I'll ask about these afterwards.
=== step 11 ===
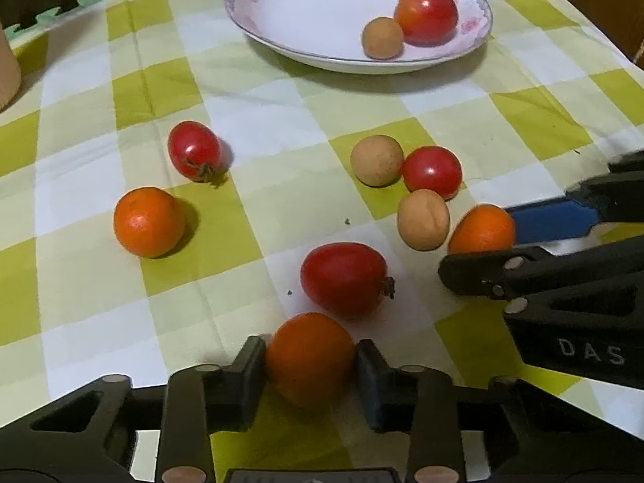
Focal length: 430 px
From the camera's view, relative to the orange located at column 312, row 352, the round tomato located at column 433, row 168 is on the right.
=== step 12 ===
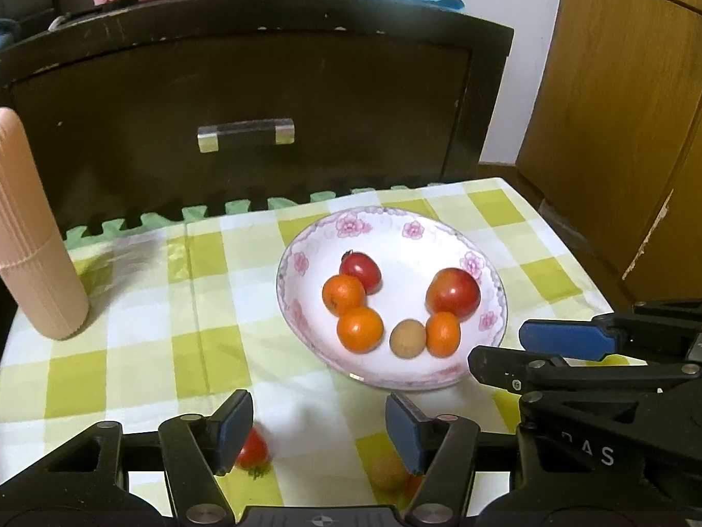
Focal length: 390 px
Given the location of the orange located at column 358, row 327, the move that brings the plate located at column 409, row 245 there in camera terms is 5.7cm to the left, 7.2cm down and 8.4cm back.
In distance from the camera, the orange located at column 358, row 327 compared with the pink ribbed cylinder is farther.
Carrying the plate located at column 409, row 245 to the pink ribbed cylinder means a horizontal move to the left in the frame.
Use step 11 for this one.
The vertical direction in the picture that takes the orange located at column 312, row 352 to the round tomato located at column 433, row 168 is up.
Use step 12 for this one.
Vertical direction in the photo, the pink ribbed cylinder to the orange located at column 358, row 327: down.
